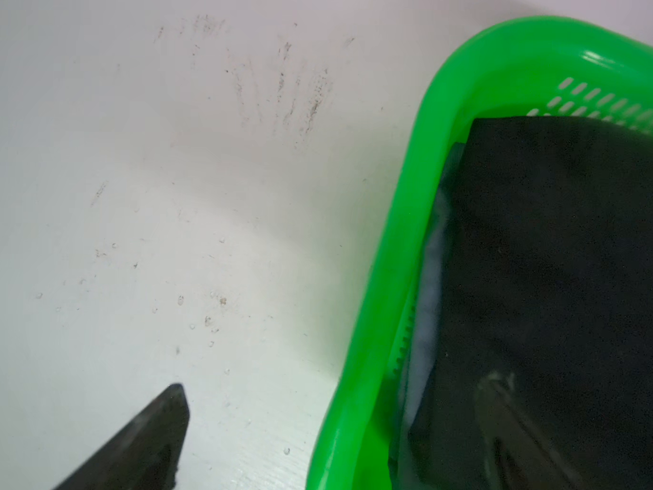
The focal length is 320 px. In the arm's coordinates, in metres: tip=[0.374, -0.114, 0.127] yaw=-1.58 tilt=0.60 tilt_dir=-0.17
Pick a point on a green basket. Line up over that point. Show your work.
Green basket: at (537, 65)
Spot straight below the gripper: (318, 319)
Gap right in the picture: about 0.099 m
Gap up in the picture: about 0.122 m
Picture right, in the arm's axes = (cos(yaw), sin(yaw)) = (cos(-1.58), sin(-1.58)) = (-0.009, -1.000)
Picture up, in the arm's axes = (-sin(yaw), cos(yaw)) = (1.000, -0.009)
Move = gap right * picture right + gap up * picture up = 0.099 * (-0.009, -1.000) + 0.122 * (1.000, -0.009) = (0.121, -0.100) m
Target = tip + move = (0.374, -0.114) + (0.121, -0.100) = (0.495, -0.214) m
Distance to move = sqrt(0.121^2 + (-0.100)^2) = 0.157 m
Lined up to begin with (within 0.02 m)? 0.157 >= 0.02, so no
